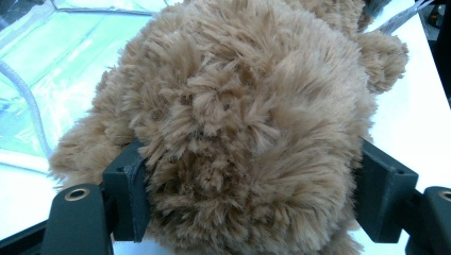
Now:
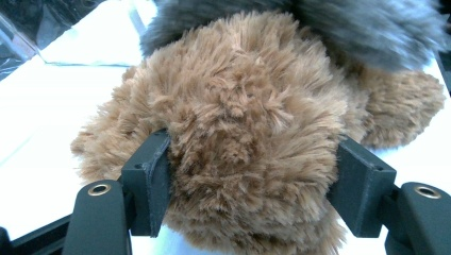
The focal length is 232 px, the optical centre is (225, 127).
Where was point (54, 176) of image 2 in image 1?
[81, 100]
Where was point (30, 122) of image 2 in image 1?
[49, 59]
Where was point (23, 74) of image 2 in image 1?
[34, 18]
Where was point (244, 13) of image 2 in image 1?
out of view
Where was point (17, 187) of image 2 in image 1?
[47, 109]
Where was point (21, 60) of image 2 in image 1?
[33, 2]
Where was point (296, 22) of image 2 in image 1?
out of view
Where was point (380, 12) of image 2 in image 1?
out of view
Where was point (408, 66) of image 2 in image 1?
out of view
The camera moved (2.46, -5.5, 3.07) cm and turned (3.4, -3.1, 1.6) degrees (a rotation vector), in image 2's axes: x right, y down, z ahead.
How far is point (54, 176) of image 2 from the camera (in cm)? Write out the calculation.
In image 1: (81, 100)
Lens distortion: small
Corrected for the turn = (81, 100) rotated by (-3.4, 3.1, -1.6) degrees = (98, 118)
Shift in y = 118 - 176 = -58 px
Pixels from centre = 118 - 127 = -9 px
Depth = (focal length * move down - pixels from centre * move ahead) / shift = (232 * (-5.5) - (-9) * 3.07) / (-58) = (-1276 - (-27.63)) / (-58) = -1248.37 / (-58) = 21.5 cm
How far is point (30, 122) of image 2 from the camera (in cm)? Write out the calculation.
In image 1: (49, 59)
Lens distortion: small
Corrected for the turn = (49, 59) rotated by (-3.4, 3.1, -1.6) degrees = (69, 80)
Shift in y = 80 - 122 = -42 px
Pixels from centre = 80 - 127 = -47 px
Depth = (focal length * move down - pixels from centre * move ahead) / shift = (232 * (-5.5) - (-47) * 3.07) / (-42) = (-1276 - (-144.29)) / (-42) = -1131.71 / (-42) = 26.9 cm
